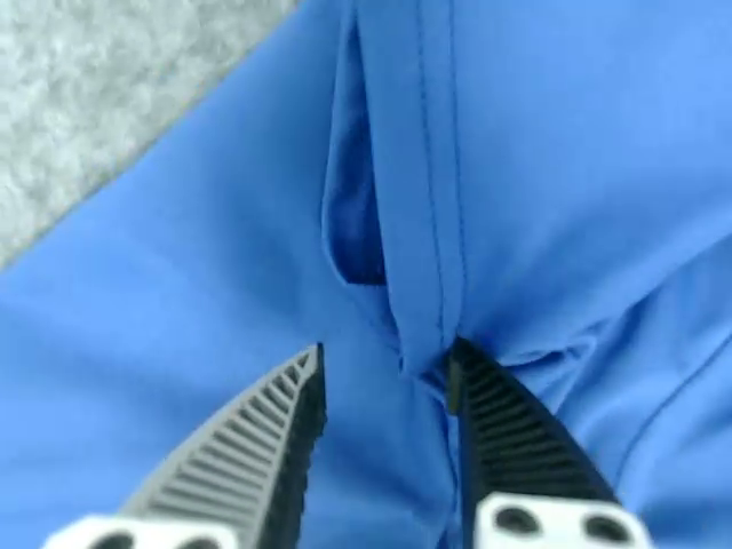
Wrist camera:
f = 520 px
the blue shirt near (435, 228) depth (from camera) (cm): 11.9
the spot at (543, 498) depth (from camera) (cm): 8.0
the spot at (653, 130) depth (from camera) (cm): 11.7
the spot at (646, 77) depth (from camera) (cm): 11.4
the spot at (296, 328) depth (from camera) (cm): 12.9
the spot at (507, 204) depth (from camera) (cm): 11.8
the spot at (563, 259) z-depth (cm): 12.0
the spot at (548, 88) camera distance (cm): 11.3
